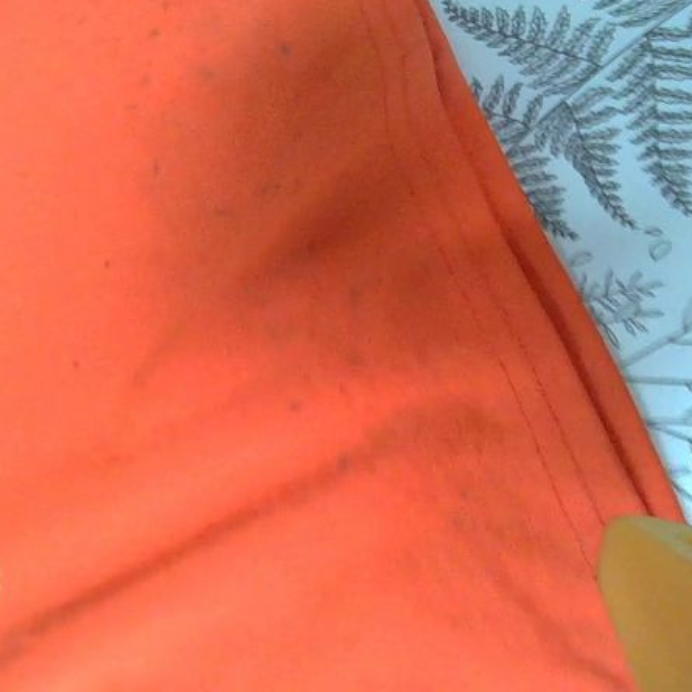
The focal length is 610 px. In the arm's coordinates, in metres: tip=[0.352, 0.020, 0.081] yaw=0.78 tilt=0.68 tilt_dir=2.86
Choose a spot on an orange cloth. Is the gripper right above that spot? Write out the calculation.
Orange cloth: pixel (181, 291)
Going straight down, the gripper lands at: (393, 489)
Offset right in the image ≈ -0.063 m
Offset up in the image ≈ 0.056 m
Image right, in the arm's axes = (cos(yaw), sin(yaw)) = (cos(0.78), sin(0.78)) = (0.711, 0.703)
Image up, in the arm's axes = (-sin(yaw), cos(yaw)) = (-0.703, 0.711)
Move = offset right × image right + offset up × image up = -0.063 × (0.711, 0.703) + 0.056 × (-0.703, 0.711) = (-0.084, -0.004) m
Target = tip + move = (0.352, 0.020) + (-0.084, -0.004) = (0.268, 0.016) m
Distance to move = √((-0.084)² + (-0.004)²) = 0.084 m
Lined up (within 0.02 m)? 0.084 ≥ 0.02, so no
